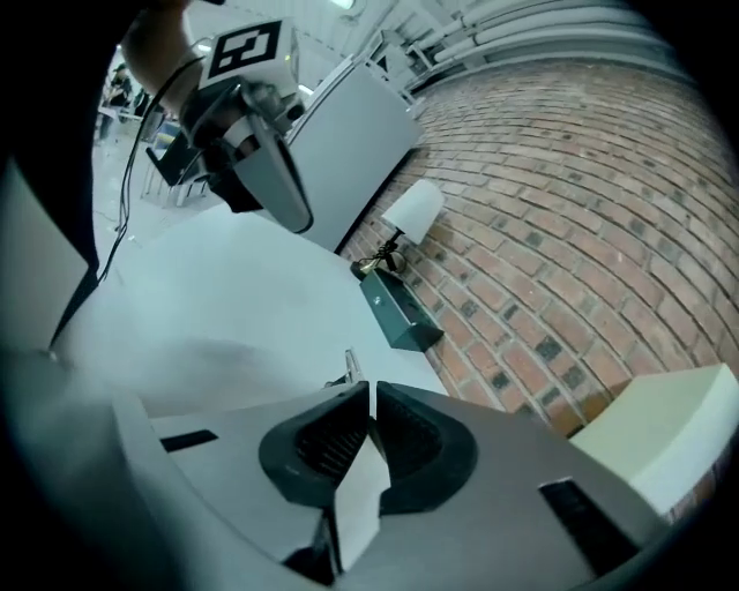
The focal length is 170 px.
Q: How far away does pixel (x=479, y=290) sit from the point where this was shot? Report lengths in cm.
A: 39.7 centimeters.
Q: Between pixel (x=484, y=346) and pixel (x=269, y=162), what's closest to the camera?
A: Pixel (x=269, y=162).
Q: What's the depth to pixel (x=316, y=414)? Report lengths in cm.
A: 5.9 centimeters.
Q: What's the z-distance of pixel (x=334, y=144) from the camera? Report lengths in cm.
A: 66.6 centimeters.
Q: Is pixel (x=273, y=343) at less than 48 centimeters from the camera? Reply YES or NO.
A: YES.
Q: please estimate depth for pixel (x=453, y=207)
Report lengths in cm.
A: 54.1 centimeters.
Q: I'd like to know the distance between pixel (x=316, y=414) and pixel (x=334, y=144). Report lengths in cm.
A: 97.9 centimeters.
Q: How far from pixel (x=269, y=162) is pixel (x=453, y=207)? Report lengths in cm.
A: 60.4 centimeters.
